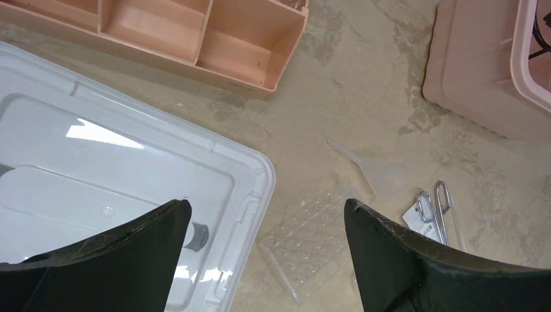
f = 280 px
Q: Is the gripper's horizontal pixel coordinate larger or smaller than the white lid at (108,157)'s, when x is measured from the left edge of the camera image?
A: larger
Q: If this photo were flipped vertically, would the white lid at (108,157) appear on the left or right side of the gripper?
A: left
